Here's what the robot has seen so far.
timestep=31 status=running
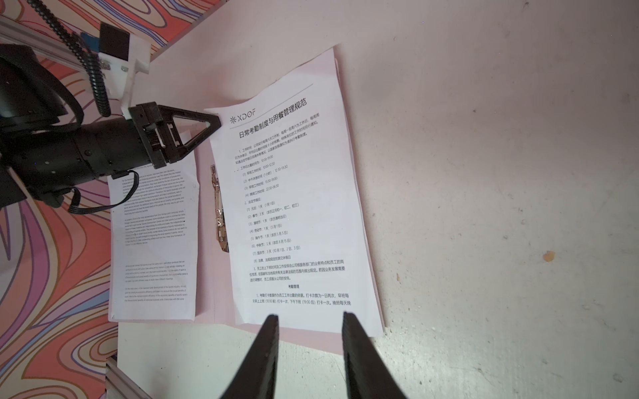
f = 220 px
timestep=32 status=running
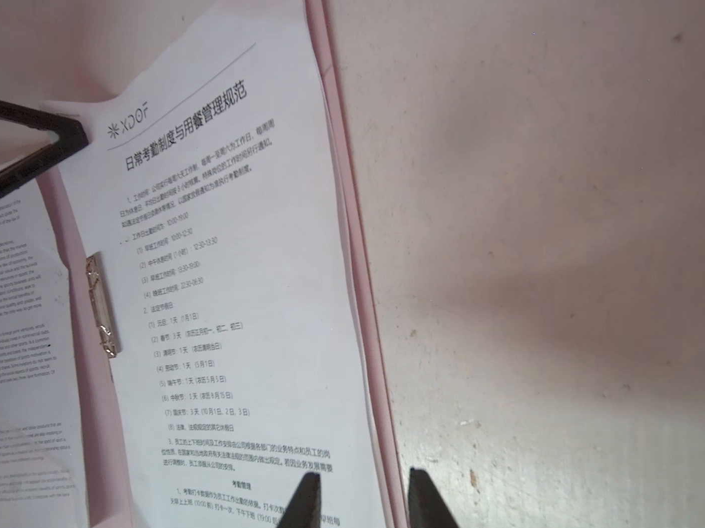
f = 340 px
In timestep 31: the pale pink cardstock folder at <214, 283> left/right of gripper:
left
